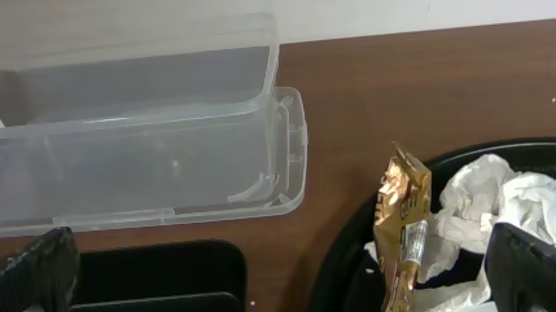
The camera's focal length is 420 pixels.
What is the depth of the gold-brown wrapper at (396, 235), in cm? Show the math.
Actual size ≈ 3.1 cm
Edges: (375, 233), (425, 240)
Size in the image = √((425 − 375)² + (240 − 233)²) = 50 px
Distance from the camera = focal length × actual size ÷ size in the image = 420 × 3.1 ÷ 50 = 26.0 cm
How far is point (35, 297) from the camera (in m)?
0.079
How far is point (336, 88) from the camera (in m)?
0.499
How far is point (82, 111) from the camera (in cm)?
49.8
